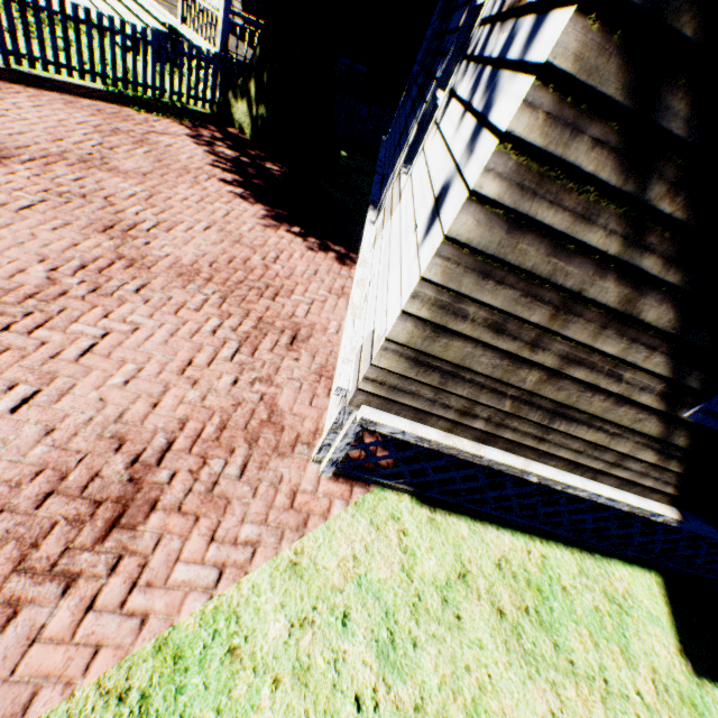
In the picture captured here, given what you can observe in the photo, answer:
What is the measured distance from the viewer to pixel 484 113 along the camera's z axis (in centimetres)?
183

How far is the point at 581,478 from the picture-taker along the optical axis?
2980mm

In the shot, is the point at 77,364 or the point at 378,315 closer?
the point at 378,315

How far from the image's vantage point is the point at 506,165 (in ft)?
5.09

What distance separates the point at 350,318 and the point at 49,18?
8753 mm

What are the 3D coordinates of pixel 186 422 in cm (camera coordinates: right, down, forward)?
(-153, 56, 318)

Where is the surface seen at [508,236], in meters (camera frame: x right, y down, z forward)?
(0.73, -0.60, 1.75)

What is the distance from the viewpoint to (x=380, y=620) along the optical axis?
268 cm

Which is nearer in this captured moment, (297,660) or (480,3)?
(297,660)

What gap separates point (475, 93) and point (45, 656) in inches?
158

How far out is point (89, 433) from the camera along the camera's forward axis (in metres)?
2.81

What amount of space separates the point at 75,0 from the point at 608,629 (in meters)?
20.9

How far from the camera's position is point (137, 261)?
438cm

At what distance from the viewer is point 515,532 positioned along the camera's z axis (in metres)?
3.70

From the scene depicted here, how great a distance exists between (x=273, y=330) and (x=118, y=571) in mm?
2775

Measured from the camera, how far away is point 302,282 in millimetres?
5418

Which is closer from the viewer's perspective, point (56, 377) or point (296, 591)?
point (296, 591)

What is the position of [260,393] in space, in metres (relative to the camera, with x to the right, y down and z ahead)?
(-1.01, 0.35, 3.70)

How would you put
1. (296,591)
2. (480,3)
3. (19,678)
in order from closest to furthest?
(19,678) < (296,591) < (480,3)

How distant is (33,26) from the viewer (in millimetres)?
8609

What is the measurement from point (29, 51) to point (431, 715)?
1138 cm

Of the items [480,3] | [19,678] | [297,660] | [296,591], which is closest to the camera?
[19,678]

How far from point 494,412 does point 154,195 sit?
5862mm
